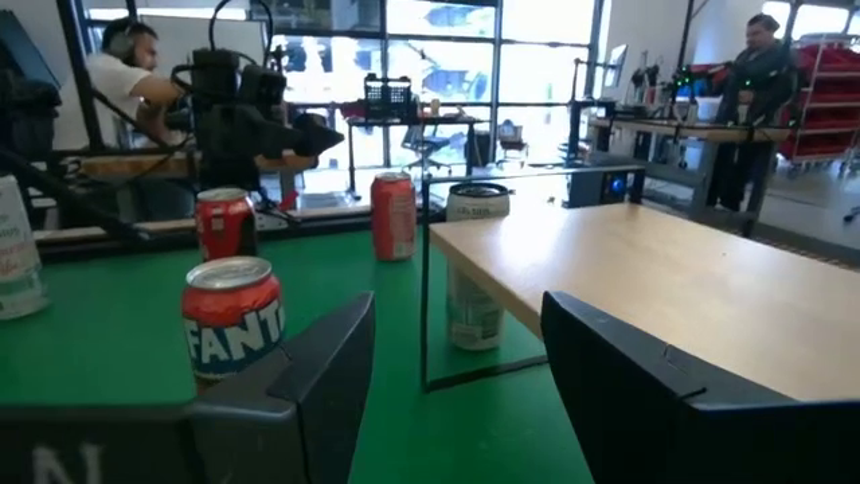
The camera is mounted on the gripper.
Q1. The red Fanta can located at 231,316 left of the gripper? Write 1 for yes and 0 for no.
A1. 1

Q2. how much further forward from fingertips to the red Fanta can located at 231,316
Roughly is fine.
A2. 6 inches

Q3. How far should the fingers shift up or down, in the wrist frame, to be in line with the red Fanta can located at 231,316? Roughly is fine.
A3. down 4 inches

